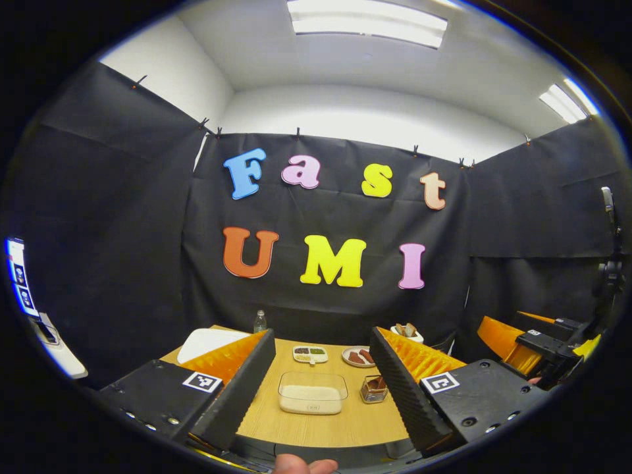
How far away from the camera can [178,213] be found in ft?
3.220

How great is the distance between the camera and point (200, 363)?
0.263ft

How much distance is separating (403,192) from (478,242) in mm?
552

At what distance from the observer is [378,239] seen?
1094 mm

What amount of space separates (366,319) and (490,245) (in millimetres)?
847

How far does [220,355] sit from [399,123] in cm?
173.1

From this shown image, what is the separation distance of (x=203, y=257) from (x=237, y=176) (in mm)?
559

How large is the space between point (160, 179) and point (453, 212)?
5.262 ft

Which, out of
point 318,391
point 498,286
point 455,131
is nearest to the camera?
point 318,391

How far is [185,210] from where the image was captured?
1034 millimetres

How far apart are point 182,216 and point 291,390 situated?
1085 millimetres

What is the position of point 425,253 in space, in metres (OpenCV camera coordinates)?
(0.589, 0.098, 1.021)

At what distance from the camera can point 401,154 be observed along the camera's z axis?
3.651ft

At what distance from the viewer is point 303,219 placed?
1.123m

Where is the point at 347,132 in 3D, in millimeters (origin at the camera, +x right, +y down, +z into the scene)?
(200, -785, 1224)

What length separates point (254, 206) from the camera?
1124mm

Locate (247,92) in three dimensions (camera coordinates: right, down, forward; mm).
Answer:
(-626, -1428, 1351)

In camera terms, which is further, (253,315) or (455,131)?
(455,131)

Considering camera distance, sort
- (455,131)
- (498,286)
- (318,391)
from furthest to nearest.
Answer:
(455,131), (498,286), (318,391)

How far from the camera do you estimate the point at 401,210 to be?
3.545 ft

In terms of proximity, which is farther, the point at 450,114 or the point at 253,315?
the point at 450,114

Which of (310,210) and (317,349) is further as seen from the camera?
(310,210)

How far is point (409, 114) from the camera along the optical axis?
50.96 inches
